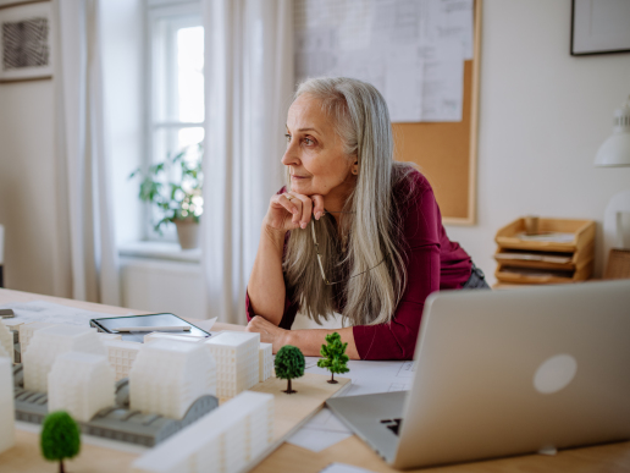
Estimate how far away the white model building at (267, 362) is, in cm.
102.1
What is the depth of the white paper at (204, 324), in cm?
141.1
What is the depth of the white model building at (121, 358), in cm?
100.6
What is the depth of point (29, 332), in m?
1.114
